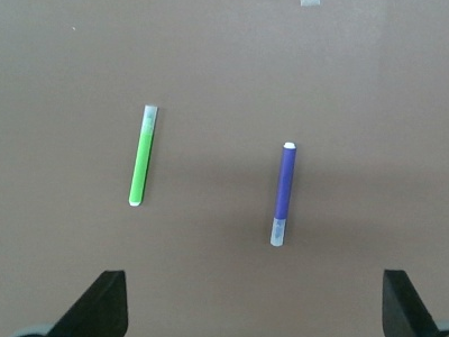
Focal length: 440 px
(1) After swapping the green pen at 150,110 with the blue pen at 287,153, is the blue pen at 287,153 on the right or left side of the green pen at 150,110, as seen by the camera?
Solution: left
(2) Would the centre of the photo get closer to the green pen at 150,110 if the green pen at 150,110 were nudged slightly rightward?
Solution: yes
